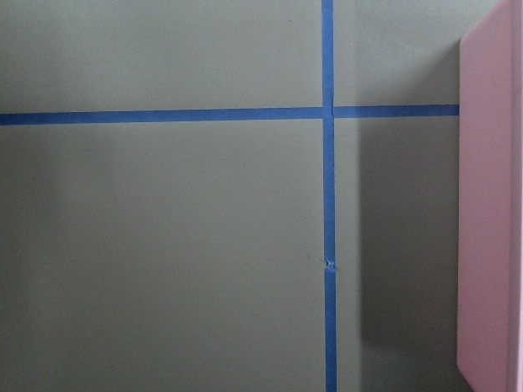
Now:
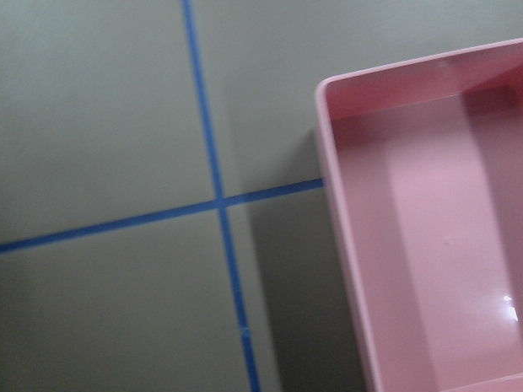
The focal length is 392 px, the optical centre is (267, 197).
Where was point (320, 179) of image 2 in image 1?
[456, 106]
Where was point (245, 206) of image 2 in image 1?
[357, 121]
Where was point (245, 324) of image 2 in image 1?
[331, 259]
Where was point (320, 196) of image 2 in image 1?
[451, 125]
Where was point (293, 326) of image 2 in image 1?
[387, 271]
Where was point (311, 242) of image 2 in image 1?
[428, 178]
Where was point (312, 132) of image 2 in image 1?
[459, 44]
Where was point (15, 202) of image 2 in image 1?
[80, 68]
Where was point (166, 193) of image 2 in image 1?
[265, 88]
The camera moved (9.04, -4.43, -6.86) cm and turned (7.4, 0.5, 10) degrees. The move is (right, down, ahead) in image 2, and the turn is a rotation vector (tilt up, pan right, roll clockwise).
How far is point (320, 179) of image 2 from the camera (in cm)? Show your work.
Same point in image 1: (456, 106)
Lens distortion: small
Without the rotation = (456, 106) rotated by (-7.4, -0.5, -10) degrees = (433, 128)
Shift in x = 433 - 320 = 113 px
Pixels from centre = 433 - 267 = 166 px
Depth = (focal length * move right - pixels from centre * move ahead) / shift = (392 * 9.04 - 166 * (-6.86)) / 113 = (3543.68 - (-1138.76)) / 113 = 4682.44 / 113 = 41.4 cm
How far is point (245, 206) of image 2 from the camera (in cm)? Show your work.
Same point in image 1: (357, 121)
Lens distortion: small
Without the rotation = (357, 121) rotated by (-7.4, -0.5, -10) degrees = (342, 159)
Shift in x = 342 - 245 = 97 px
Pixels from centre = 342 - 267 = 75 px
Depth = (focal length * move right - pixels from centre * move ahead) / shift = (392 * 9.04 - 75 * (-6.86)) / 97 = (3543.68 - (-514.5)) / 97 = 4058.18 / 97 = 41.8 cm
